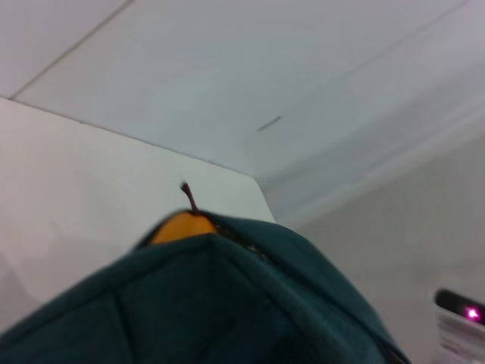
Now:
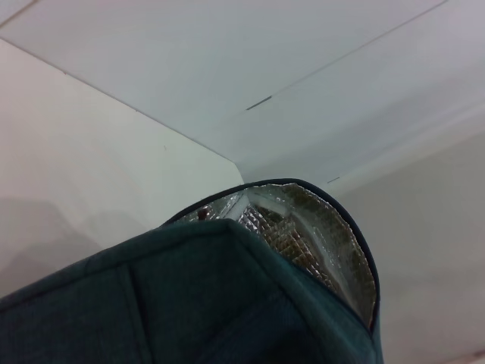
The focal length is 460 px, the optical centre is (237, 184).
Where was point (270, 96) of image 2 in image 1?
[280, 117]
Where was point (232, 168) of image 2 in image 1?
[250, 182]
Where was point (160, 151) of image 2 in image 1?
[176, 178]
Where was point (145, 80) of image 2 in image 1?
[157, 118]
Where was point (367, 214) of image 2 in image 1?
[394, 212]
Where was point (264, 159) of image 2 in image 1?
[282, 170]
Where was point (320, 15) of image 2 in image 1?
[319, 44]
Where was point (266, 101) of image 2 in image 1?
[276, 121]
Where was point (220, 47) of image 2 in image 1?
[224, 82]
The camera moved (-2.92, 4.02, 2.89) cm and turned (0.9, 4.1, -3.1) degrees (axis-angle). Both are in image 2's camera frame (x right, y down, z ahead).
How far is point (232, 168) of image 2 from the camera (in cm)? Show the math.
Match in image 1: (250, 182)
Lens distortion: small
Without the rotation = (250, 182) rotated by (-0.9, -4.1, 3.1) degrees = (217, 189)
Parallax in y = 189 - 168 = 21 px
Pixels from centre = 189 - 184 = 5 px
Depth = (focal length * move down - pixels from centre * move ahead) / parallax = (460 * 4.02 - 5 * 2.89) / 21 = (1849.2 - 14.45) / 21 = 1834.75 / 21 = 87.4 cm
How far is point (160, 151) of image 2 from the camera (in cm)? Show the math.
Match in image 1: (176, 178)
Lens distortion: small
Without the rotation = (176, 178) rotated by (-0.9, -4.1, 3.1) degrees = (142, 181)
Parallax in y = 181 - 151 = 30 px
Pixels from centre = 181 - 184 = -3 px
Depth = (focal length * move down - pixels from centre * move ahead) / parallax = (460 * 4.02 - (-3) * 2.89) / 30 = (1849.2 - (-8.67)) / 30 = 1857.87 / 30 = 61.9 cm
